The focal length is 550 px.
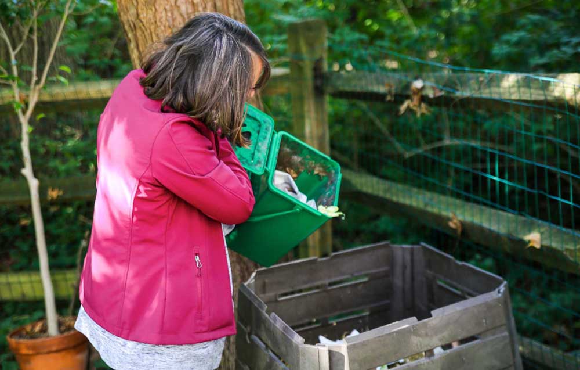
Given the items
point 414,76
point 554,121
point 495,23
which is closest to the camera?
point 414,76

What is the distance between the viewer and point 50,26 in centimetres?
455

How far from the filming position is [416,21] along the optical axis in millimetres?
5398

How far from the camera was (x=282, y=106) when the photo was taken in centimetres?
511

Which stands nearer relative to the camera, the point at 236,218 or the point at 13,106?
the point at 236,218

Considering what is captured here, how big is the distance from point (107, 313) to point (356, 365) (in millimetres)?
795

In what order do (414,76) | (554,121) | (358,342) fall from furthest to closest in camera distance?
(554,121) > (414,76) > (358,342)

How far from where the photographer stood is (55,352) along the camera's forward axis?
274cm

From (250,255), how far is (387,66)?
2.52m

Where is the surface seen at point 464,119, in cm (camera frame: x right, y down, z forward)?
(144, -54, 457)

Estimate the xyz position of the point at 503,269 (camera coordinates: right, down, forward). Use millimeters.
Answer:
(1502, 591, 3885)

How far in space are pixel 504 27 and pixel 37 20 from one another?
3.47m

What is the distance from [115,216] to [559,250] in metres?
1.71

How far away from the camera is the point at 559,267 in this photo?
2.27 m

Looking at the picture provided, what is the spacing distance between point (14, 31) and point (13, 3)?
154 cm

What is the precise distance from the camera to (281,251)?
6.86 ft

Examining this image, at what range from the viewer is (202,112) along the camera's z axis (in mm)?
1586

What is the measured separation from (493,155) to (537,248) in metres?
2.09

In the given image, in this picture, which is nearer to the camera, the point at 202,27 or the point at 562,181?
the point at 202,27

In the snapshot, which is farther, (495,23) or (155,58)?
(495,23)

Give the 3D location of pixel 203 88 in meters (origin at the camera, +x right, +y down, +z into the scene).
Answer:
(-0.25, -0.28, 1.58)

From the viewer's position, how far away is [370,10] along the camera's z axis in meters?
5.14

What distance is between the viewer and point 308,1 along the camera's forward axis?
572 centimetres
